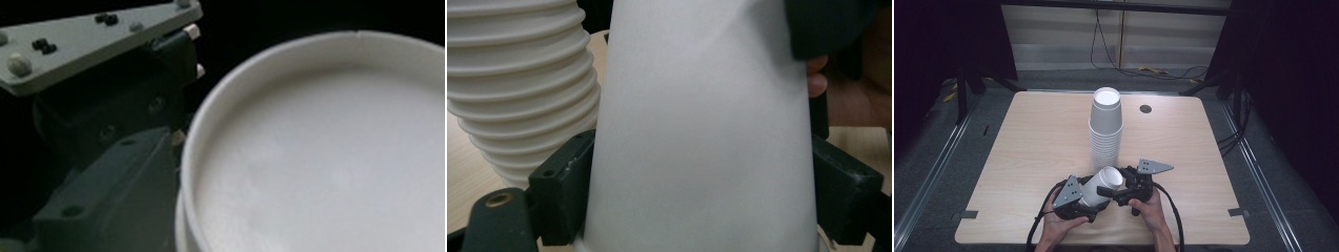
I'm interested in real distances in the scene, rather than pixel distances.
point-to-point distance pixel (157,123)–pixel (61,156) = 34 millimeters
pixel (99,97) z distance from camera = 155 millimeters
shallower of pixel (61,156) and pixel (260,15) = pixel (61,156)
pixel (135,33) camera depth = 156 millimeters
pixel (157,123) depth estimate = 171 millimeters
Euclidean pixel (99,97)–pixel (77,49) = 17 millimeters
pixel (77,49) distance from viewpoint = 151 millimeters
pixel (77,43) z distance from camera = 155 millimeters
